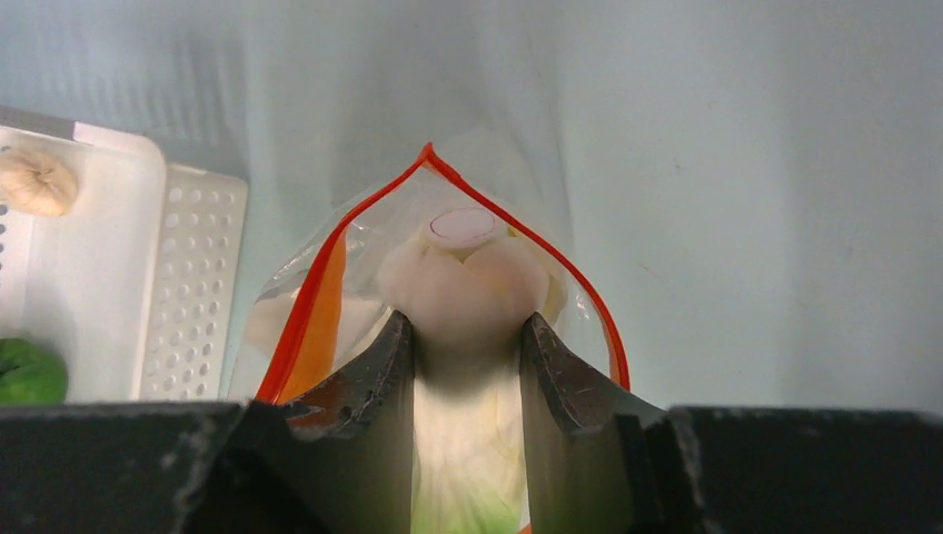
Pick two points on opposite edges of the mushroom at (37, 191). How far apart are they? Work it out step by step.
Real size ≈ 4.6 cm
Opposite edges: (36, 215), (41, 150)
Size in the image = √((41 - 36)² + (215 - 150)²) = 65 px
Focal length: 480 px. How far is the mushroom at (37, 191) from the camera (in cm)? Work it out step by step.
Distance = focal length × real size / size in the image = 480 × 4.6 / 65 = 34.0 cm
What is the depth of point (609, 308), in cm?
29.4
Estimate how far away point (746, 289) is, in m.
0.28
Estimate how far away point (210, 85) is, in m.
0.34
